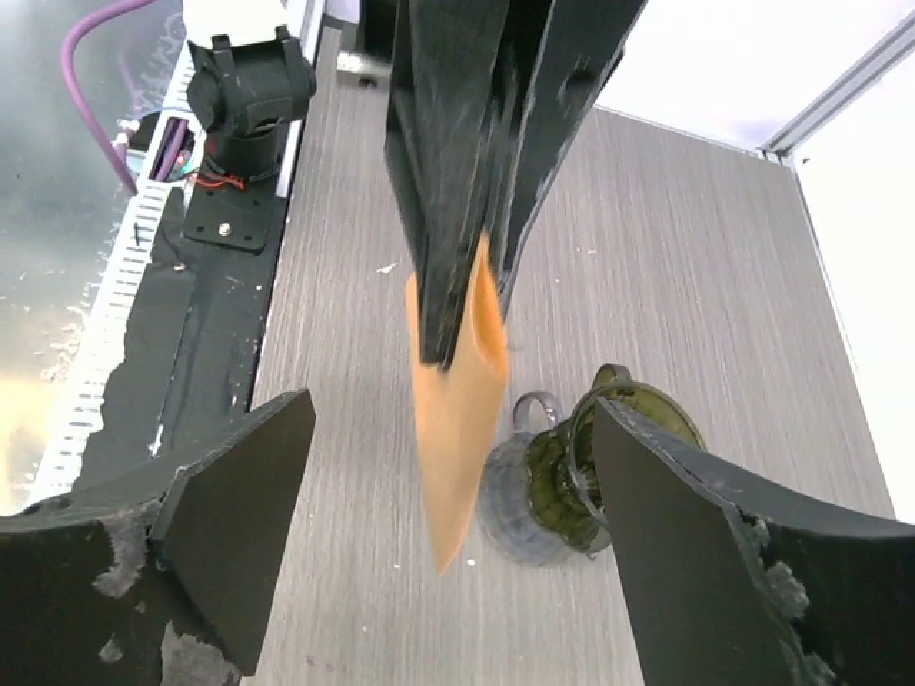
Operator: To bring the camera into contact with one of the filter at (461, 415) or the dripper at (548, 480), which needs less travel?
1) the filter
2) the dripper
Robot: 1
Operator: Suppose the filter at (461, 415) and the dripper at (548, 480) were shifted, keeping their distances from the camera, so it looked straight through both. Which would be in front, the dripper at (548, 480) or the filter at (461, 415)?
1) the filter
2) the dripper
Robot: 1
